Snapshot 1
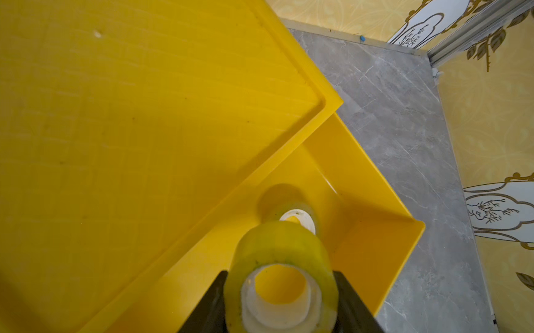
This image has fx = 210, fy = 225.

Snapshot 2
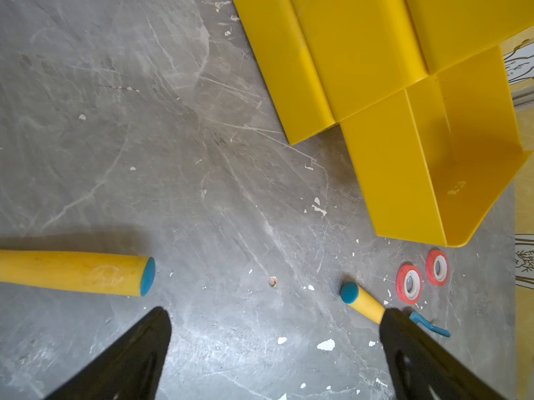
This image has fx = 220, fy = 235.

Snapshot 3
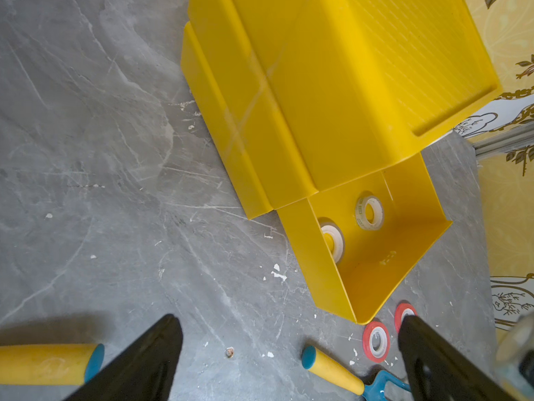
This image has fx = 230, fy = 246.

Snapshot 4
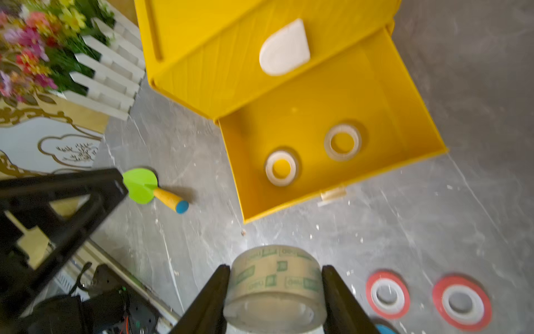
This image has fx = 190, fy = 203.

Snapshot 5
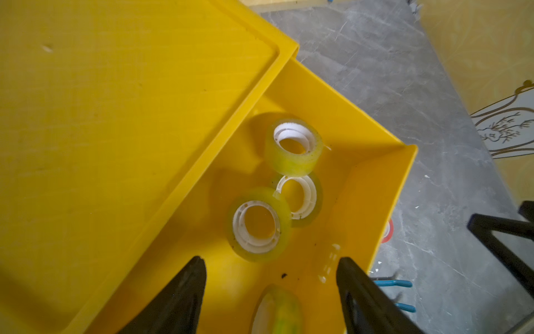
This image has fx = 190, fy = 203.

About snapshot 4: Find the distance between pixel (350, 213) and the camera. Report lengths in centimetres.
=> That's 28.3 cm.
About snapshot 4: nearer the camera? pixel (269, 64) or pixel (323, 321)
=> The nearer one is pixel (323, 321).
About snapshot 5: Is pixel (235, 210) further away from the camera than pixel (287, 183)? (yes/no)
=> No.
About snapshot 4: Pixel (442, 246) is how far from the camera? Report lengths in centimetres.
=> It's 24.3 cm away.
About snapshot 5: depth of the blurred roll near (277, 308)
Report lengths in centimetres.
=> It's about 12.7 cm away.
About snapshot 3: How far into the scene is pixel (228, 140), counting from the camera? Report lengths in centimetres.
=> I'd estimate 25.4 cm.
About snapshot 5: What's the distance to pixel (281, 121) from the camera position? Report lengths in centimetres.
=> Somewhere near 16.3 cm.
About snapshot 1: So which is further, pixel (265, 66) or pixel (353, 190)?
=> pixel (353, 190)
